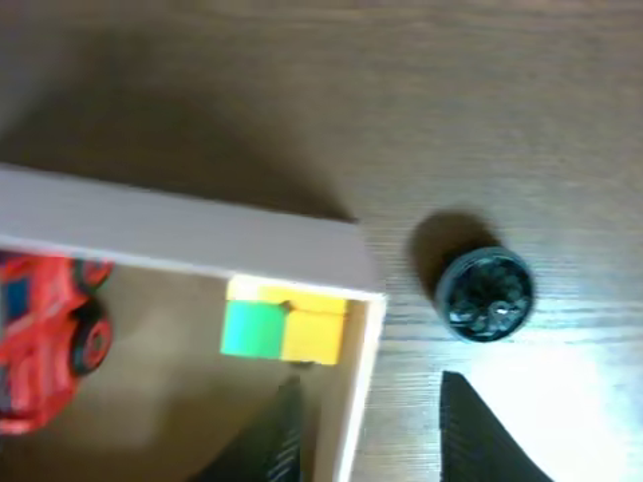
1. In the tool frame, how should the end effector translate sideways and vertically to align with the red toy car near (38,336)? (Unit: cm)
Left: 13.6 cm, down: 4.2 cm
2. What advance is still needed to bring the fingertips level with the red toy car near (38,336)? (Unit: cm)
Roughly 7.5 cm
